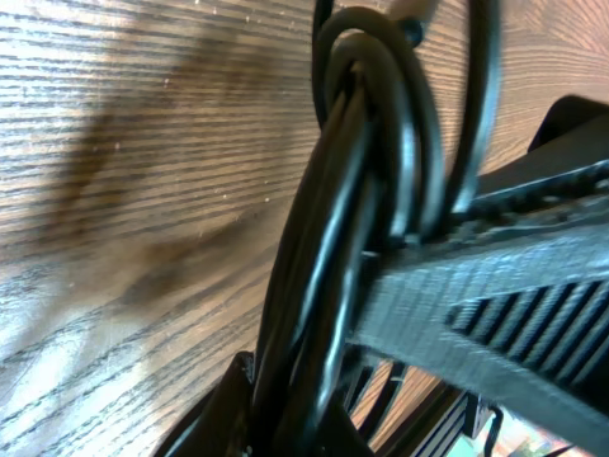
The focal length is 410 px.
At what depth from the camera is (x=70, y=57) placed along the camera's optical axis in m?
0.100

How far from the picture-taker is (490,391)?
77 mm

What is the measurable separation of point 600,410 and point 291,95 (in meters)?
0.133

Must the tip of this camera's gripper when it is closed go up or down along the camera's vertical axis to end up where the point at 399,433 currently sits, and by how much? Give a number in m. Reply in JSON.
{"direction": "down", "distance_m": 0.122}

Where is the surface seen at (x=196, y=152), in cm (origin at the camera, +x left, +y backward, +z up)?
(3.6, -13.4, 2.5)

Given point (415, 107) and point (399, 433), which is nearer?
point (415, 107)

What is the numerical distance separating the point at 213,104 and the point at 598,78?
68.1 cm

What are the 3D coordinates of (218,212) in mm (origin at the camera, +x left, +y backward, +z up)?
(31, -146, 6)

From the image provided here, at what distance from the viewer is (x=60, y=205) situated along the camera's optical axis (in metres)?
0.105

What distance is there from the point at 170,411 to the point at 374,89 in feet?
0.444

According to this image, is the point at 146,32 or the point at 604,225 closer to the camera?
the point at 604,225

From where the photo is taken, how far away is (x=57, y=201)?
105 millimetres

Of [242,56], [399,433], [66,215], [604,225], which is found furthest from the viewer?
[399,433]

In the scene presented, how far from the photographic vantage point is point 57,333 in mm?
111

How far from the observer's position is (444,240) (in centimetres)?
6.7

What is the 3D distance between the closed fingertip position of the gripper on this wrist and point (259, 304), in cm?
7.9

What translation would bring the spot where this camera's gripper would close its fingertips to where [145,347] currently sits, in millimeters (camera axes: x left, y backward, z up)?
(47, -40, -6)

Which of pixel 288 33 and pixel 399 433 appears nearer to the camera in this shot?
pixel 288 33

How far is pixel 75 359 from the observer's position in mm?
117

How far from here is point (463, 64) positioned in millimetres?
269

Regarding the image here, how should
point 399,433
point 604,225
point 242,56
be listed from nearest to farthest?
point 604,225
point 242,56
point 399,433

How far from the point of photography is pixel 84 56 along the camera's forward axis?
10.2 centimetres

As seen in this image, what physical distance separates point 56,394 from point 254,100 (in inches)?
4.44

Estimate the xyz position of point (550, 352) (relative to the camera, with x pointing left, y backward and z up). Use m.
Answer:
(-0.046, -0.078, -0.023)

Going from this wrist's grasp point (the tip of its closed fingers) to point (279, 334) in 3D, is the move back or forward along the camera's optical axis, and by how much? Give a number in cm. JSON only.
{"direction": "back", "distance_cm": 2.8}

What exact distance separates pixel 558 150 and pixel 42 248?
12.4 centimetres

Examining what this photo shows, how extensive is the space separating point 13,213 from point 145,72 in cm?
5.2
